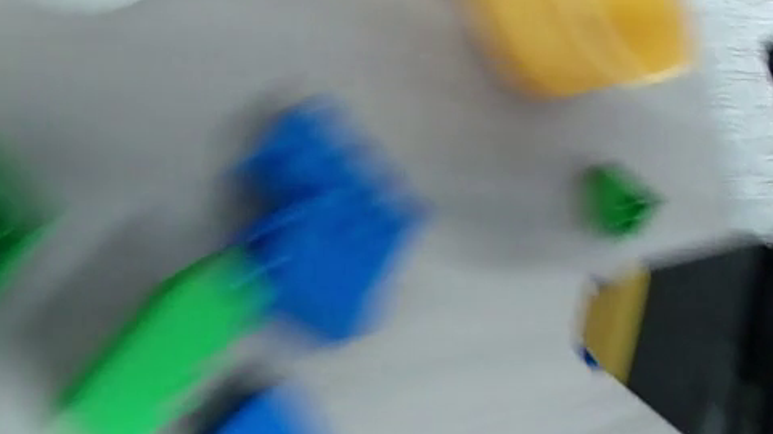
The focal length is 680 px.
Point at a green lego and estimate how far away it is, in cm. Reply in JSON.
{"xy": [153, 359], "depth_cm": 17.0}
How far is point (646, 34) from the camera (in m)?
0.380
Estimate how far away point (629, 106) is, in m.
0.442
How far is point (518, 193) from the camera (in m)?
0.338
